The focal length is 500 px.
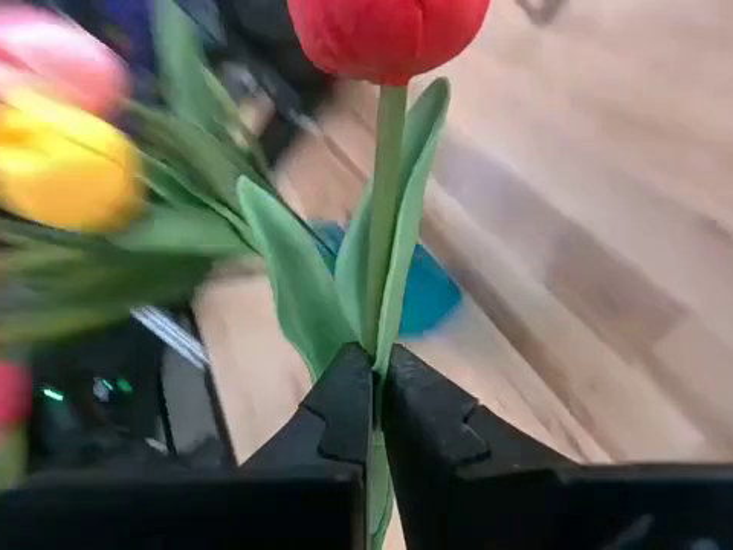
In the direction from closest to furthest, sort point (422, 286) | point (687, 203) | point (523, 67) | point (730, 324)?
point (730, 324), point (687, 203), point (422, 286), point (523, 67)

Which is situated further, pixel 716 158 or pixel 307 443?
pixel 716 158

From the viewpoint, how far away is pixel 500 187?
0.391m

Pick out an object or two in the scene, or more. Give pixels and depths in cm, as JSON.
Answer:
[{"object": "red tulip", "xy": [390, 35], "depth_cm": 8.3}]

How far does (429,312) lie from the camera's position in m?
0.374

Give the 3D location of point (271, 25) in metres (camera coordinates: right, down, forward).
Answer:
(-0.104, -0.271, 0.528)

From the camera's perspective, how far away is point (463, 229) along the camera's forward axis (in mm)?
405

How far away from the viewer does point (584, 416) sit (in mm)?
301

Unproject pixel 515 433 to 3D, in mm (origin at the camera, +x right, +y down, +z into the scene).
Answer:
(20, 21, 67)

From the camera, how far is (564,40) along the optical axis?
384 millimetres

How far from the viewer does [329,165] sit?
568 mm

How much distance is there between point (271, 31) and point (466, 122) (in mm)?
252

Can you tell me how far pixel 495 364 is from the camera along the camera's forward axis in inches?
13.81

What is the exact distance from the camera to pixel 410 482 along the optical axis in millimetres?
79

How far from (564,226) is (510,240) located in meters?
0.040

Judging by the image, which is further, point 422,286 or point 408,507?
point 422,286

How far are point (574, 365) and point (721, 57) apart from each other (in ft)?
0.664

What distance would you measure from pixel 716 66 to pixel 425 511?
343mm
